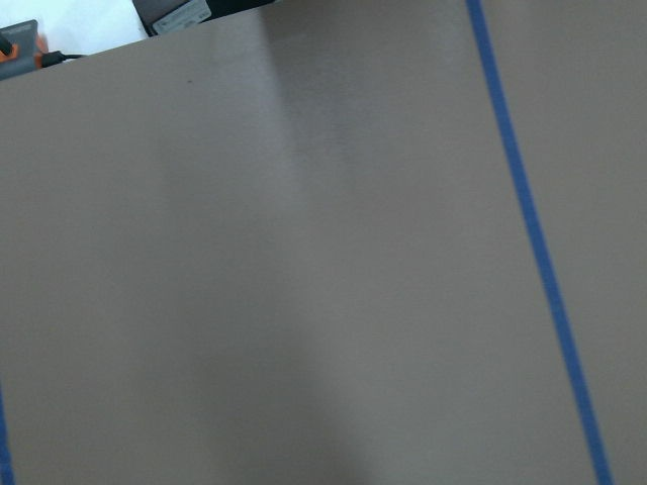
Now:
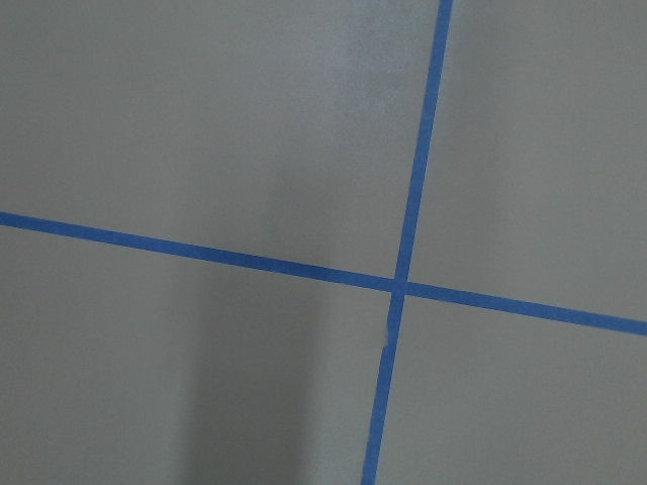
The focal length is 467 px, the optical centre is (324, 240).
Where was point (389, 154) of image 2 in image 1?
[535, 364]
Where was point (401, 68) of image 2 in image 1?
[504, 268]
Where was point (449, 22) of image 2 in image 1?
[530, 199]
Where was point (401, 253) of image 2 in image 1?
[598, 465]
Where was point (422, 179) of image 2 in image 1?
[581, 377]
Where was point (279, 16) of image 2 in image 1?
[353, 266]
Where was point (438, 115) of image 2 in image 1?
[565, 302]
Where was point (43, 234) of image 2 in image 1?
out of view
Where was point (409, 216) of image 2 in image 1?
[588, 422]
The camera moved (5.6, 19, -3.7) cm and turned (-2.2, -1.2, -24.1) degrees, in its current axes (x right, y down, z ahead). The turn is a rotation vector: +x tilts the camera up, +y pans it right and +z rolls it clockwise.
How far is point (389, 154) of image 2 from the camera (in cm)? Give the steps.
Same point in image 1: (535, 364)
Lens distortion: small
Without the rotation = (535, 364) rotated by (2.2, 1.2, 24.1) degrees = (479, 423)
Disparity in y = 423 - 154 = 269 px
Pixels from centre = 423 - 240 = 183 px
Depth = (focal length * move down - pixels from centre * move ahead) / disparity = (467 * 19 - 183 * (-3.7)) / 269 = (8873 - (-677.1)) / 269 = 9550.1 / 269 = 35.5 cm
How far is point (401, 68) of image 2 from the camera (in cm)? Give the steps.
Same point in image 1: (504, 268)
Lens distortion: small
Without the rotation = (504, 268) rotated by (2.2, 1.2, 24.1) degrees = (491, 324)
Disparity in y = 324 - 68 = 256 px
Pixels from centre = 324 - 240 = 84 px
Depth = (focal length * move down - pixels from centre * move ahead) / disparity = (467 * 19 - 84 * (-3.7)) / 256 = (8873 - (-310.8)) / 256 = 9183.8 / 256 = 35.9 cm
